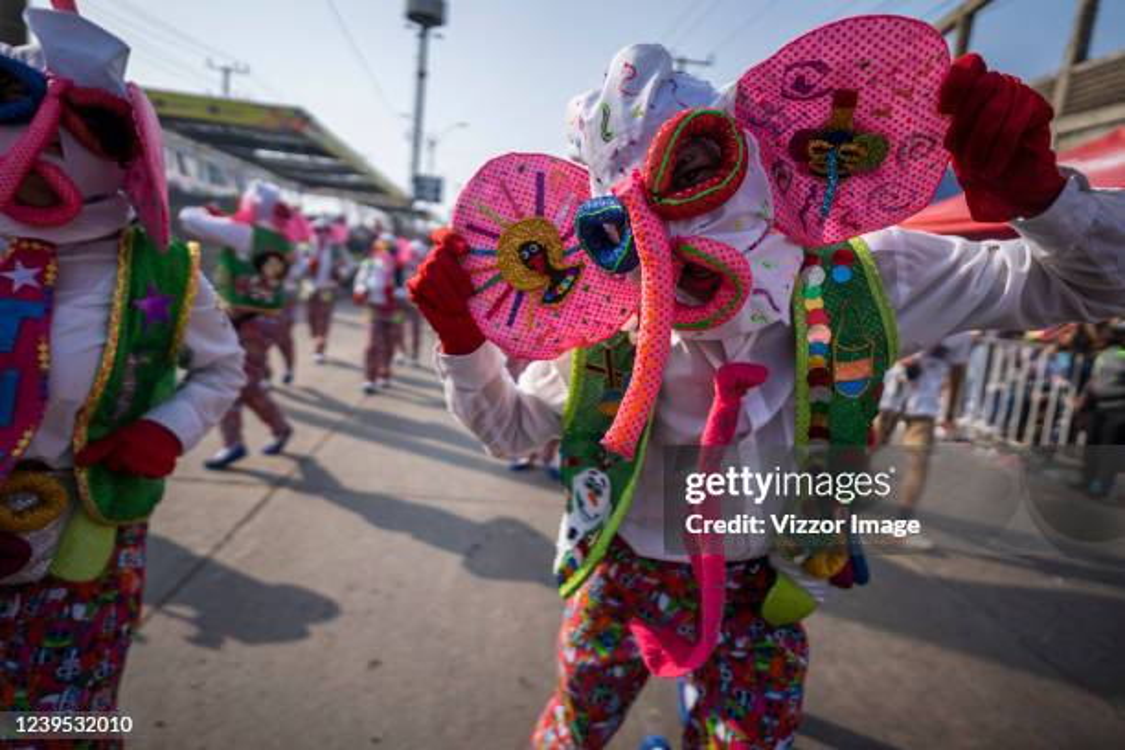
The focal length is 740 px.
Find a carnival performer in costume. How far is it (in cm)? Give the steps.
Position in the image: (250, 298)
Edges: (243, 456), (250, 184)
Span in the image = √((250 - 243)² + (456 - 184)²) = 272 px
Actual span ≈ 165.0 cm
Distance = focal length × actual span / span in the image = 740 × 165.0 / 272 = 448.9 cm
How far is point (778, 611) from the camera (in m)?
1.586
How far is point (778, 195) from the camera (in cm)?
146.0
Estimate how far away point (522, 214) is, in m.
1.472
